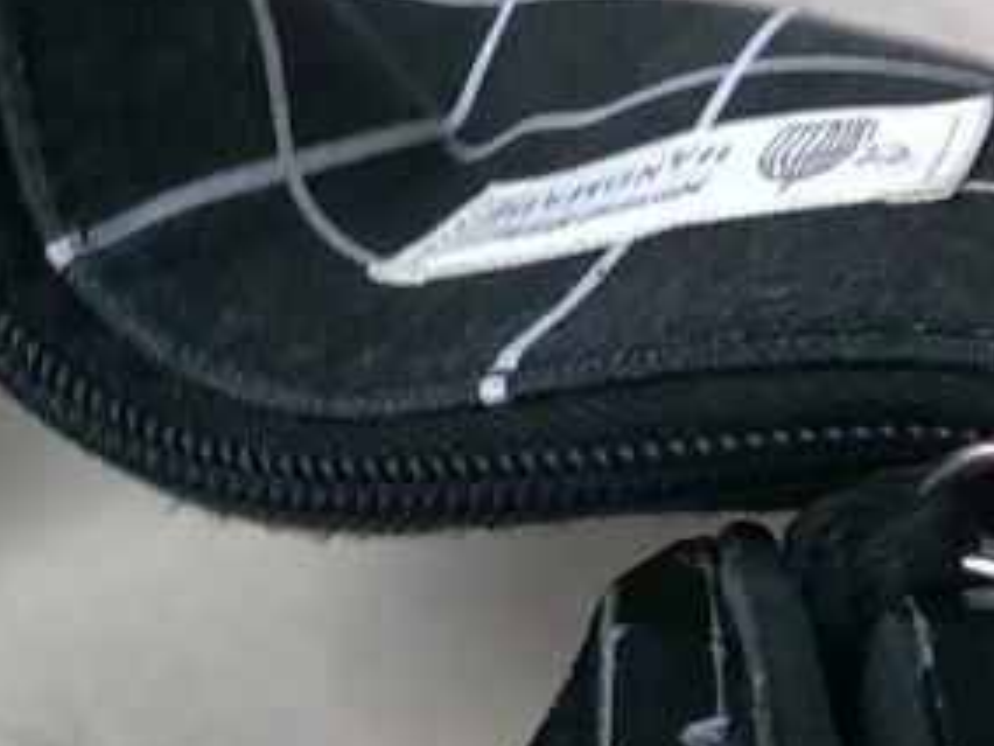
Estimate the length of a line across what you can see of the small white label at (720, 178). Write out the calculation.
True span ≈ 4.5 cm
Edge pixels: (435, 225), (988, 135)
Span in the image = √((988 - 435)² + (225 - 135)²) = 560 px
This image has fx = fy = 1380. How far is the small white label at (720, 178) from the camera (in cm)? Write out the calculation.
Distance from the camera = focal length · true span / span in the image = 1380 · 4.5 / 560 = 11.1 cm
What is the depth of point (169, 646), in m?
0.161
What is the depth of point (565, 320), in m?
0.094
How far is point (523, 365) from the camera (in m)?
0.091
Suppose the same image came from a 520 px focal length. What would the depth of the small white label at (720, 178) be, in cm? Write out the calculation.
Distance from the camera = focal length · true span / span in the image = 520 · 4.5 / 560 = 4.2 cm
